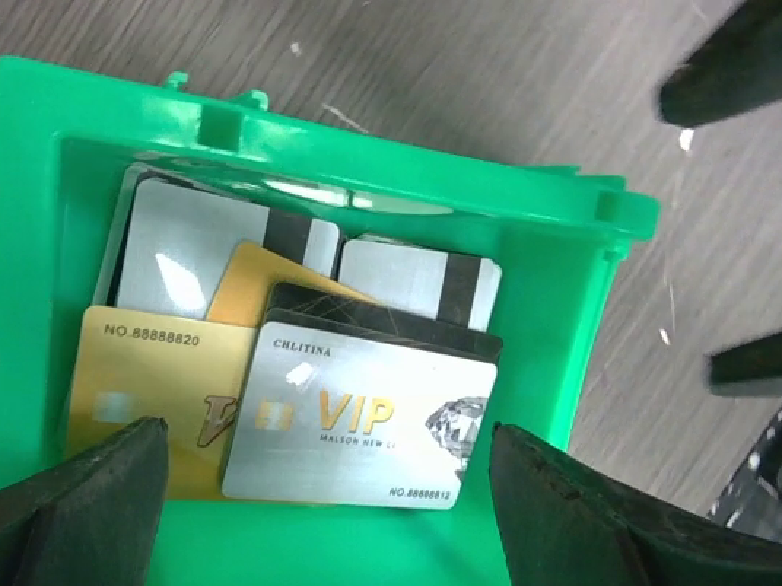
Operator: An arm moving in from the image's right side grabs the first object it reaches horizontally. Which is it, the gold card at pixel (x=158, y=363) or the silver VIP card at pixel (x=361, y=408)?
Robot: the silver VIP card
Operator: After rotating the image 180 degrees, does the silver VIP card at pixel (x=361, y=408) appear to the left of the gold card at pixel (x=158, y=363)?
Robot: yes
